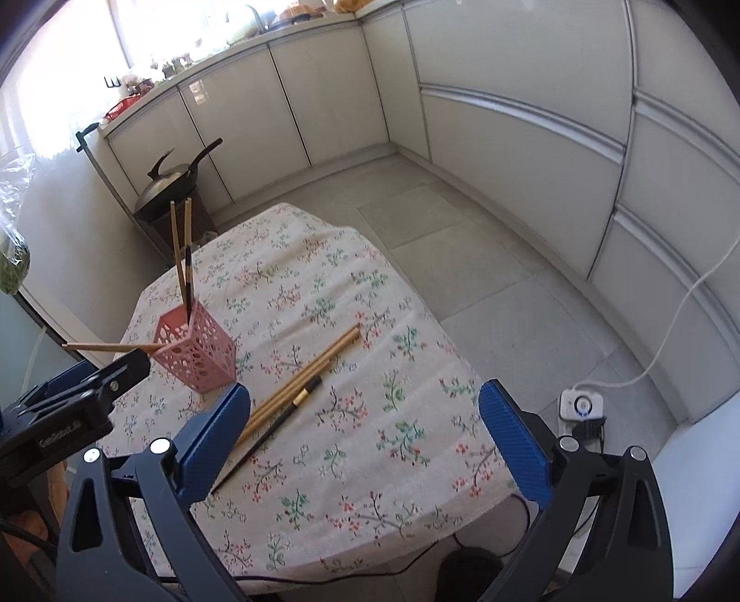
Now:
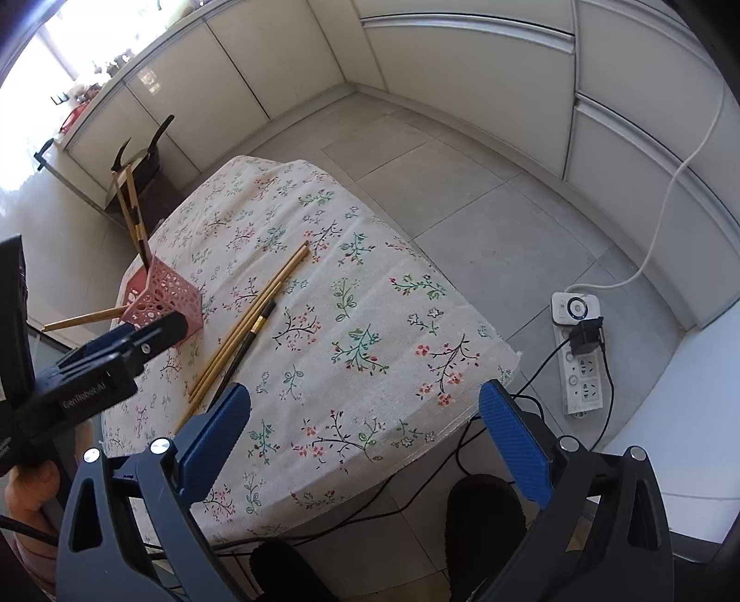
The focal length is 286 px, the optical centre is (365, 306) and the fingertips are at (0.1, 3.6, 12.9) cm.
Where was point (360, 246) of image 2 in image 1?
[413, 342]
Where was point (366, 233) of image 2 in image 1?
[418, 329]
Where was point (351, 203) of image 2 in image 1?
[404, 293]
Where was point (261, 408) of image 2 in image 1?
[296, 478]
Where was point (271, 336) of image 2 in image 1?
[313, 412]
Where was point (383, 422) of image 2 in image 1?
[420, 507]
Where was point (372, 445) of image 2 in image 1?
[407, 525]
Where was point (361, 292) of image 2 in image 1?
[411, 388]
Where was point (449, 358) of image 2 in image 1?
[484, 458]
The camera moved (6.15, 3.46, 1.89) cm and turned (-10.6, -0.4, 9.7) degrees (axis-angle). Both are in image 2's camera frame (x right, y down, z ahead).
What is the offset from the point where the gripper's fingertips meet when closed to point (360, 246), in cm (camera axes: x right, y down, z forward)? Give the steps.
Same point in image 1: (413, 342)
Lens distortion: small
With the camera's turn undone = (413, 342) rotated by (10.6, 0.4, -9.7) degrees = (416, 280)
Disparity in x = 416 - 360 = 56 px
Pixels from centre = 416 - 365 = 51 px
Depth = (focal length * move right - pixels from centre * move ahead) / disparity = (286 * 6.15 - 51 * 1.89) / 56 = (1758.9 - 96.39) / 56 = 1662.51 / 56 = 29.7 cm
Right of the camera = (x - centre x) * depth / focal length = (360 - 365) * 29.7 / 286 = -0.5 cm
Down from the camera = (y - centre y) * depth / focal length = (246 - 306) * 29.7 / 286 = -6.2 cm
Offset = (right, down, depth) - fingertips = (-0.5, -6.2, 29.7) - (0.1, 3.6, 12.9) = (-0.6, -9.8, 16.8) cm
Between the fingers? no
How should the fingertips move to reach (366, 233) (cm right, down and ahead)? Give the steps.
Same point in image 1: (418, 329)
Lens distortion: small
With the camera's turn undone = (418, 329) rotated by (10.6, 0.4, -9.7) degrees = (419, 267)
Disparity in x = 419 - 366 = 53 px
Pixels from centre = 419 - 365 = 54 px
Depth = (focal length * move right - pixels from centre * move ahead) / disparity = (286 * 6.15 - 54 * 1.89) / 53 = (1758.9 - 102.06) / 53 = 1656.84 / 53 = 31.3 cm
Right of the camera: about 0.1 cm
Down from the camera: about -8.2 cm
Offset = (right, down, depth) - fingertips = (0.1, -8.2, 31.3) - (0.1, 3.6, 12.9) = (0.0, -11.8, 18.4) cm
Between the fingers? no
